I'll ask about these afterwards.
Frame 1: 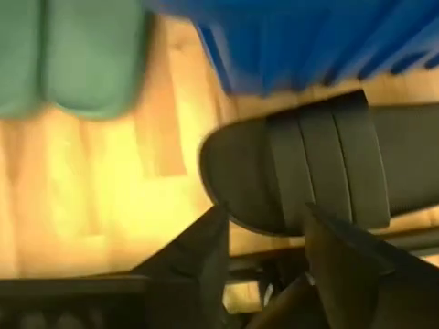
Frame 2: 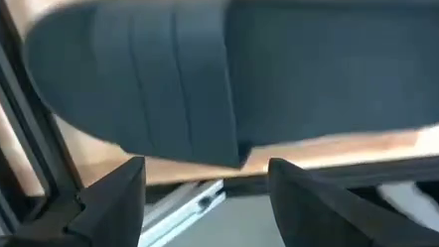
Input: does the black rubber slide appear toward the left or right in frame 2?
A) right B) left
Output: A
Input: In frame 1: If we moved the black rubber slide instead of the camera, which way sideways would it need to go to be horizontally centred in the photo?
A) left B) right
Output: A
